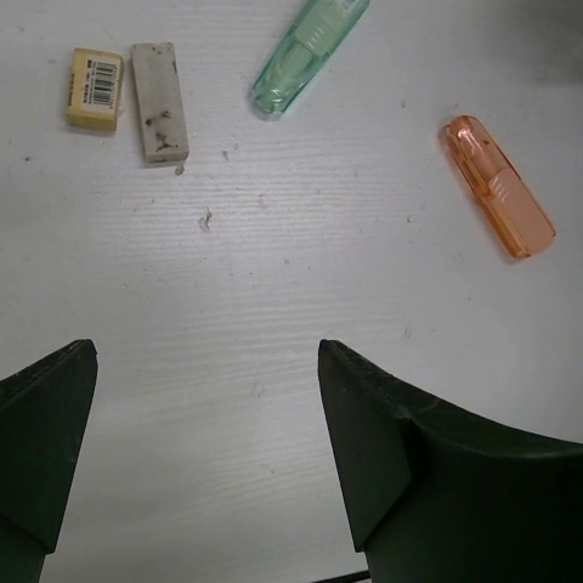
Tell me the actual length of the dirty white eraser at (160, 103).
I'd guess 5.6 centimetres.
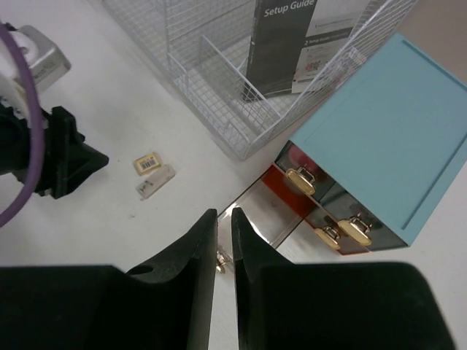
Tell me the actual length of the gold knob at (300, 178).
I'd guess 3.5 centimetres.
